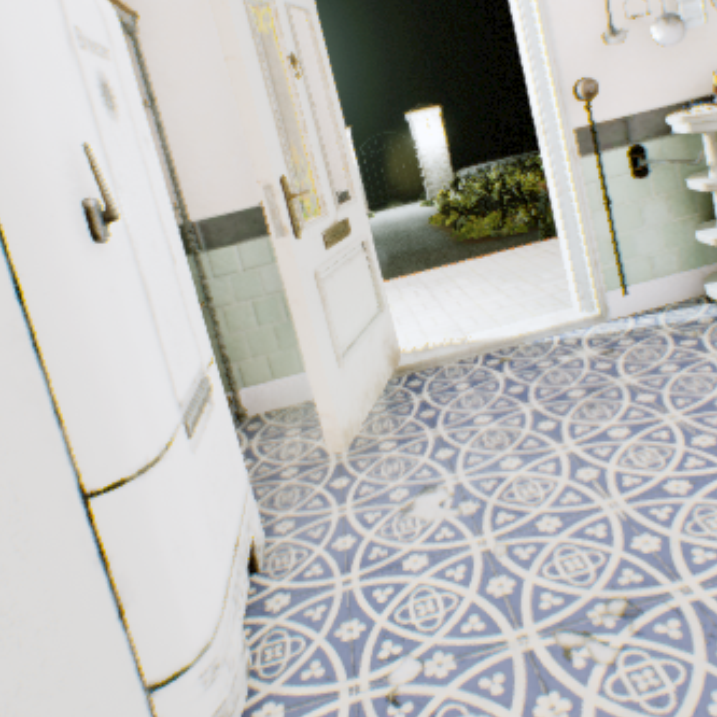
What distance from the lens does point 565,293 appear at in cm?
457

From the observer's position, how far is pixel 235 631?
203cm

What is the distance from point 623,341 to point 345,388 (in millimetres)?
1518

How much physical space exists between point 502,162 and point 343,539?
16535 millimetres

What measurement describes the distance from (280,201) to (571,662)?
6.05ft

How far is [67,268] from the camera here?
58.8 inches

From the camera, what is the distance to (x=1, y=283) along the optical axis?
1.46m

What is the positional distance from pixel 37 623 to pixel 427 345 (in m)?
2.92

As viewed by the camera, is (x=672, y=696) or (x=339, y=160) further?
(x=339, y=160)

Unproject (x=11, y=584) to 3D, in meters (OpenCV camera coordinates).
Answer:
(-0.75, 0.47, 1.65)

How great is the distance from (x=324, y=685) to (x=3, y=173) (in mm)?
1470

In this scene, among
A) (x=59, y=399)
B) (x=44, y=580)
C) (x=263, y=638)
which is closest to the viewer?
(x=59, y=399)

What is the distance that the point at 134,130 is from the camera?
2.04 m

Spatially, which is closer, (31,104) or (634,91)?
(31,104)

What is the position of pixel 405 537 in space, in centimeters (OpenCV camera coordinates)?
(17, 57, 247)

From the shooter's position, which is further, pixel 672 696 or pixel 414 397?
pixel 414 397

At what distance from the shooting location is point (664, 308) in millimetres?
3874

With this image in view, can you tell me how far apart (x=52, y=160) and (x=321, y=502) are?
5.82ft

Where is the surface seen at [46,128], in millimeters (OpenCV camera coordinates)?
(-668, -502, 1440)

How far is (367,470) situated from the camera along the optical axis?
118 inches

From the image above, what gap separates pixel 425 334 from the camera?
14.8 feet

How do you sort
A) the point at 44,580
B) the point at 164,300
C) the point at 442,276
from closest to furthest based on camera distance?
the point at 44,580 < the point at 164,300 < the point at 442,276

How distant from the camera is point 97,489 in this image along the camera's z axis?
5.33ft
